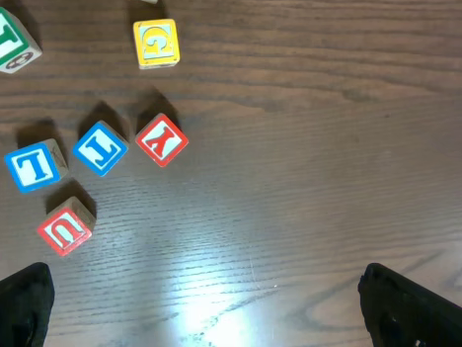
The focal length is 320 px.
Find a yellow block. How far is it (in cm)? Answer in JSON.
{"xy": [154, 32], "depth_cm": 22.9}
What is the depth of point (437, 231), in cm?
35.6
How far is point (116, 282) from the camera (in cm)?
29.3
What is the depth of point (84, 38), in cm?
24.8
